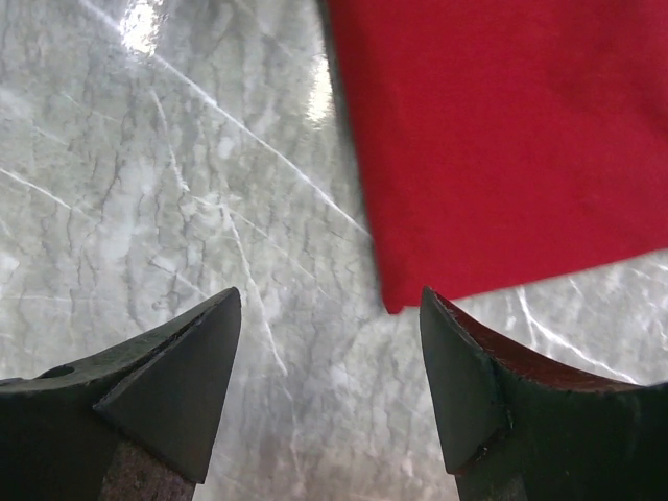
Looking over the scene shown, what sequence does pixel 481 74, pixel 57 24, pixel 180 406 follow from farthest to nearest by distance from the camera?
pixel 481 74, pixel 57 24, pixel 180 406

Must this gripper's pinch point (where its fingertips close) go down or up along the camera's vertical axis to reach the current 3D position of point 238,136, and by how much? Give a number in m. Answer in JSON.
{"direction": "up", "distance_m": 0.070}

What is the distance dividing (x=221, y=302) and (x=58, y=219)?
0.104 metres

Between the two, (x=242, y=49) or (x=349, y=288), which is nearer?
(x=242, y=49)

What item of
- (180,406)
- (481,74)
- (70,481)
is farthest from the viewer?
(481,74)

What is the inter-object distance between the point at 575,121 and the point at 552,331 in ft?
0.408

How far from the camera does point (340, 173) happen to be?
20.3cm

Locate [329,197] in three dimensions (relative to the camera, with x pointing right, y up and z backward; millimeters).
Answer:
(-6, 25, -204)

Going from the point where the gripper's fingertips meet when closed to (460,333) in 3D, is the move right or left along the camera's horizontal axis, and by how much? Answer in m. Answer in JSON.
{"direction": "right", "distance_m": 0.034}

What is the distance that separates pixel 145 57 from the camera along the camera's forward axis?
0.174 meters

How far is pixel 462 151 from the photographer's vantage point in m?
0.210

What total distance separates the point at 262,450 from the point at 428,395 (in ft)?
0.323

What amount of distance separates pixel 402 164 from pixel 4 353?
0.670 ft

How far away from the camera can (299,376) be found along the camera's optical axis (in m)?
0.218

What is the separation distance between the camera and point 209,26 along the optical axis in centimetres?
17.8

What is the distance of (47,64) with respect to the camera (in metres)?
0.167

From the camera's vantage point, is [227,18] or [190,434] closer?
[190,434]

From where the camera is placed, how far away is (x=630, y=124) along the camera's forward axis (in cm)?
22.8

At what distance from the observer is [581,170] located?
0.227 meters

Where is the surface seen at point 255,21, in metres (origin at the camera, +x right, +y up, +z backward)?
(-0.039, 0.101, -0.182)

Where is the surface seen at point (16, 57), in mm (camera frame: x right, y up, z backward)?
(-132, 77, -164)

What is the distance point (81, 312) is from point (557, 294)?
10.17 inches

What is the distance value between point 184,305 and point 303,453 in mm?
107

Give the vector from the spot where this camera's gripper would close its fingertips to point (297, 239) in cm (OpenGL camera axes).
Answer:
(-1.7, 2.3, -5.5)

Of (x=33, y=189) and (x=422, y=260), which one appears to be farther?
(x=422, y=260)

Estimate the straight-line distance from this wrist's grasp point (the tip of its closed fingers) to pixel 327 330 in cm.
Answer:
7.2

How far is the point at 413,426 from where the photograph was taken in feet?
0.791
